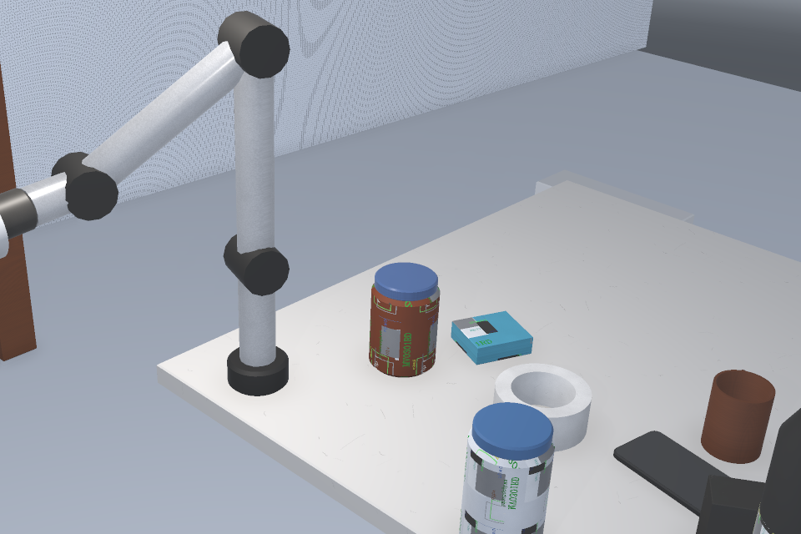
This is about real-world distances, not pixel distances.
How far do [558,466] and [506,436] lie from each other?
23.1 centimetres

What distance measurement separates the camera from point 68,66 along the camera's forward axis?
139.78 inches

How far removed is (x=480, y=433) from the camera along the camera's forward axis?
3.292 feet

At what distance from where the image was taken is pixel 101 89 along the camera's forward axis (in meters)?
3.672

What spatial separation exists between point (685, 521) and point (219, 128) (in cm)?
323.4

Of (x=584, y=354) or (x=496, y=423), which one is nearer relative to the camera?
(x=496, y=423)

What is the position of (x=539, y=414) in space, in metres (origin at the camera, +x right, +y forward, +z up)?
(0.134, 1.035, -0.142)

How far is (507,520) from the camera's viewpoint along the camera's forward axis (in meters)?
1.019

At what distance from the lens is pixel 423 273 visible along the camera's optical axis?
133.8cm

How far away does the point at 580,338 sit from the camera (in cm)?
146.1

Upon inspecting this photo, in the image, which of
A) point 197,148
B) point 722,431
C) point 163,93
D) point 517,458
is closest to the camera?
point 517,458

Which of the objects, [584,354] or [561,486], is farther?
[584,354]

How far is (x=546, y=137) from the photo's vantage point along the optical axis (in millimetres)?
4722

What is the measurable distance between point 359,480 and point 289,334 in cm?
32.0

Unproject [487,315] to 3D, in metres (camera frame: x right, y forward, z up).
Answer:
(0.118, 1.451, -0.066)

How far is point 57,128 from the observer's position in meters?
3.603

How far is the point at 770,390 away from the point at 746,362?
0.677 feet
